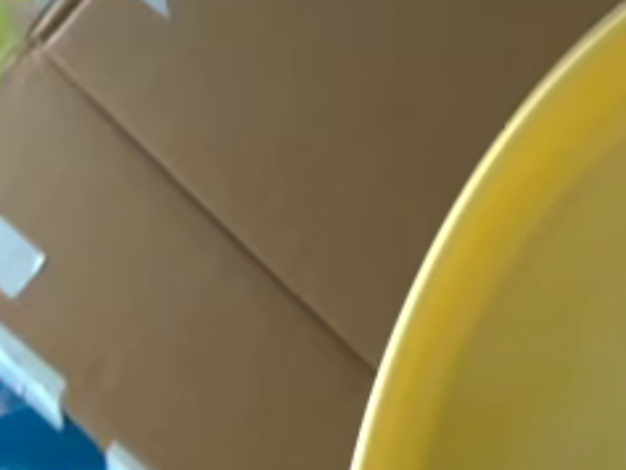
Prompt: How far does the camera sit from the spot at <3, 455>?
a) 19.7 centimetres
b) 38.6 centimetres
c) 75.5 centimetres
d) 10.1 centimetres
Response: c

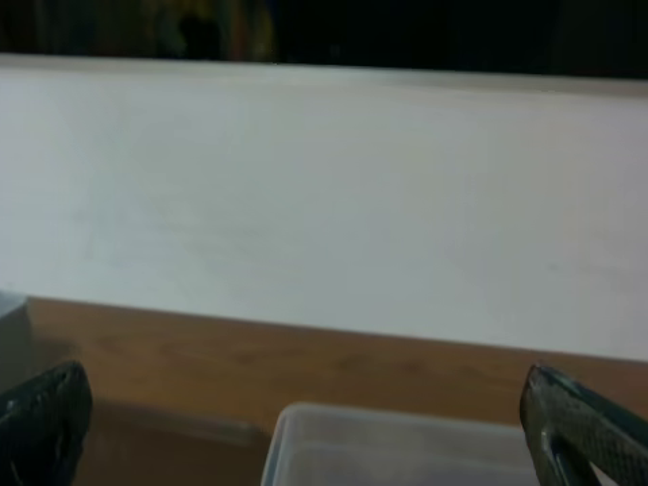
Prompt: How far does the camera sit from the spot at <54, 104>?
a) 59.7 centimetres
b) 129.1 centimetres
c) 27.6 centimetres
Response: a

